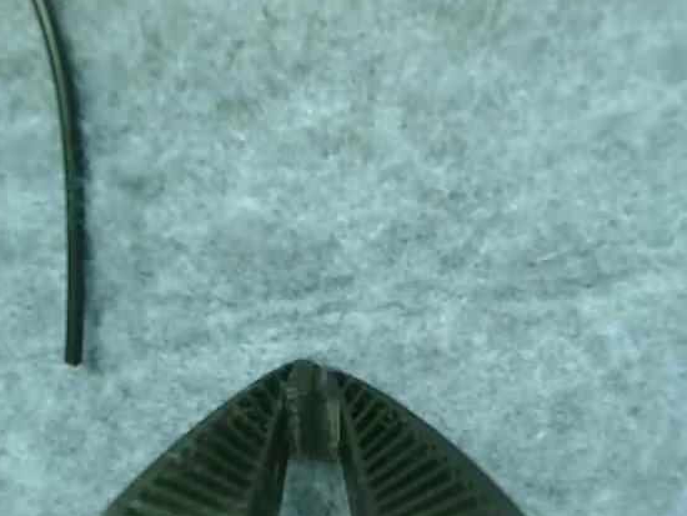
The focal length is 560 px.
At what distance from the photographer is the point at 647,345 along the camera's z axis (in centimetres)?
11.2

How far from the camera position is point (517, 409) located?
0.115 metres

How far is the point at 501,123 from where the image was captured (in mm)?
112

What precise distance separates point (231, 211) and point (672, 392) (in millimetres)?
97

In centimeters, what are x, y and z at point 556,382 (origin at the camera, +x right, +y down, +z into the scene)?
(4.4, 2.6, 11.4)

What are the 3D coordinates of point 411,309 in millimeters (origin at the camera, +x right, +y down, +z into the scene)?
(14, 11, 115)

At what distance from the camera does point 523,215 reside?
11.3 cm

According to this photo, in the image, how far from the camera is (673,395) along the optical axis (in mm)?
112

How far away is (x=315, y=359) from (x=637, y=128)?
3.14 inches

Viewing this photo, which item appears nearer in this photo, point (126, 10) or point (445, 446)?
point (445, 446)

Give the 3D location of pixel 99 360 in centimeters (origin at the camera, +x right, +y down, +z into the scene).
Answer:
(-5.2, 2.2, 12.1)

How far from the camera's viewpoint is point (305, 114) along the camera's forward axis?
0.115m

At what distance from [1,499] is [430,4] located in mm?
138

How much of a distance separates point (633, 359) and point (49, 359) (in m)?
0.122

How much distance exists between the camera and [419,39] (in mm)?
113

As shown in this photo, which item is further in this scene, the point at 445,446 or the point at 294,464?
the point at 294,464

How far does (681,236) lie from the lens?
111 mm

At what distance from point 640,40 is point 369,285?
0.236ft

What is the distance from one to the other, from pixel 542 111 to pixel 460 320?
0.045 m

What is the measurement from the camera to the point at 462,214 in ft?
0.373
